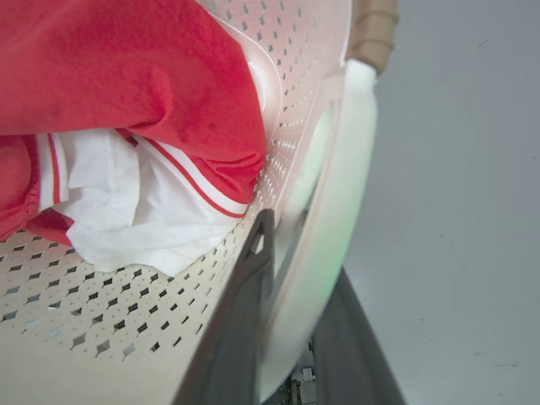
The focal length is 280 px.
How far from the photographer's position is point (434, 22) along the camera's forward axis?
381mm

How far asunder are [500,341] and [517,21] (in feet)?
1.612

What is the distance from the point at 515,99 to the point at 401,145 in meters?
0.184

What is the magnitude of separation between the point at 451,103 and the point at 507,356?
417 millimetres

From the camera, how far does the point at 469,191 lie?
1.324ft

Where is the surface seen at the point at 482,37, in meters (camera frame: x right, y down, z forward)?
(0.307, -0.239, 0.381)

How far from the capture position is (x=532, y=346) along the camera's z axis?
426mm

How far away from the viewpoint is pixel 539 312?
418 millimetres

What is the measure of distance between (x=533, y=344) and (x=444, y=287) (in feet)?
0.634

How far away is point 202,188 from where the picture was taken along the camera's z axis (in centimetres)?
20.4

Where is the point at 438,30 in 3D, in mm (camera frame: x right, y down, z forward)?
(240, -246, 383)

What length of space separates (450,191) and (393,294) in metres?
0.177

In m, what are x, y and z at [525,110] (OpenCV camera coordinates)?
(0.380, -0.137, 0.390)

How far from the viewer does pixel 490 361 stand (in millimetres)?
432

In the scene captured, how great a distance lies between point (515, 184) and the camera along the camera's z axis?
400 millimetres

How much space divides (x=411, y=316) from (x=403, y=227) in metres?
0.144

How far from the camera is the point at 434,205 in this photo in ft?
1.339

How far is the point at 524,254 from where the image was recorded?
0.409m
